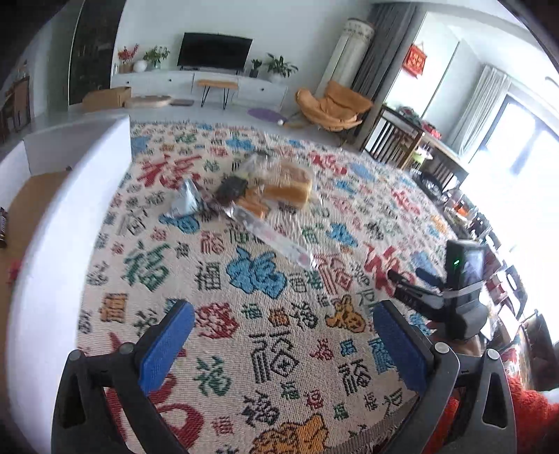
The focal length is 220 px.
<question>depth from camera for the spot at (321,282)
(in inches)</question>
<answer>11.0 inches.</answer>
<question>Depth check: which is nearer the camera, the spot at (100,285) or the spot at (219,187)?</question>
<answer>The spot at (100,285).</answer>
<question>distance from camera to the spot at (326,92) in inches?</question>
<answer>81.4 inches.</answer>
<question>Not the pixel distance, the real one: how far is the spot at (326,92) from the spot at (361,232) in inches?</question>
<answer>95.9 inches.</answer>
<question>Tell me the distance from the camera to the spot at (441,157). (in inches)</question>
<answer>93.3 inches.</answer>
<question>Tell me the distance from the viewpoint to the spot at (330,86). (in inches)</question>
<answer>80.2 inches.</answer>
